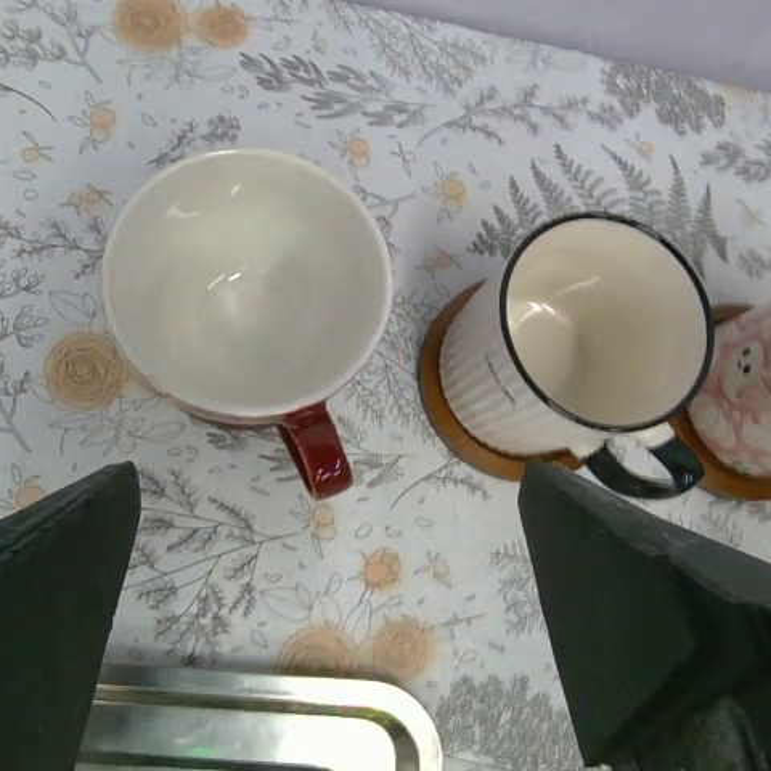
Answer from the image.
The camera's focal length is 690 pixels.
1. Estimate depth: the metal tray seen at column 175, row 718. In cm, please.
around 31.2 cm
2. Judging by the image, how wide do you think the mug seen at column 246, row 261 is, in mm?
around 110 mm
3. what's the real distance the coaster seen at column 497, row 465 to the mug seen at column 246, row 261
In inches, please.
around 6.3 in
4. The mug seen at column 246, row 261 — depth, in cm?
around 33.1 cm
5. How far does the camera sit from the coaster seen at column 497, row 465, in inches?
around 13.7 in
